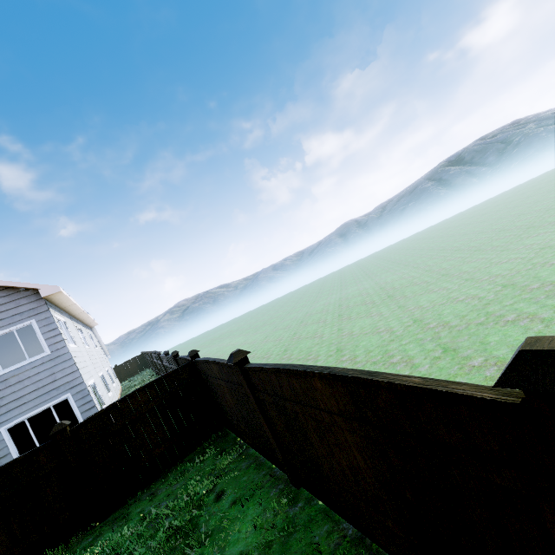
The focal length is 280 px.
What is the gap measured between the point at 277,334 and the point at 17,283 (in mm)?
12078

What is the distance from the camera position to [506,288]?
25.1 ft

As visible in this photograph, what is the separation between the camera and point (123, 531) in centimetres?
513

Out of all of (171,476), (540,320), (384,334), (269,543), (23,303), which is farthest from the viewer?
(23,303)

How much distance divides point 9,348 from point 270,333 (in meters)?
12.4

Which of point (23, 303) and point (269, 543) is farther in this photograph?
point (23, 303)

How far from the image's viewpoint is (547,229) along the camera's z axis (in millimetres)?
12156

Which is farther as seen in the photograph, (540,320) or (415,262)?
(415,262)

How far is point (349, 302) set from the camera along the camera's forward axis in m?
16.0

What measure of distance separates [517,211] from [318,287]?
20023mm

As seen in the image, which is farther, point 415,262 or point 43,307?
point 415,262

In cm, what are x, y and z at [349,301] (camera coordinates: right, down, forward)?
(425, 140, 1628)

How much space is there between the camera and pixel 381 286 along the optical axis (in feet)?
53.4

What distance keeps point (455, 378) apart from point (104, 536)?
23.7ft

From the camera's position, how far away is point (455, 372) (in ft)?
16.7

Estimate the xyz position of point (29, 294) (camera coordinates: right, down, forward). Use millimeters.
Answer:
(-9166, 626, 10273)

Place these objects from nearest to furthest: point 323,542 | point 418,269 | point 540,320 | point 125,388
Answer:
point 323,542 → point 540,320 → point 418,269 → point 125,388

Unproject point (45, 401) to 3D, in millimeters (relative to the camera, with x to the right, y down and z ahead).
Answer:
(-8209, 4373, 9820)

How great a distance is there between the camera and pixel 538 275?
24.6ft

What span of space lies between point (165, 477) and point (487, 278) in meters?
11.0

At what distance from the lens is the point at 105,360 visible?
22.6m

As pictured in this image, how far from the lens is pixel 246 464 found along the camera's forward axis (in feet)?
17.7

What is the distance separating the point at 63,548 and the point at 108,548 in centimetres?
161
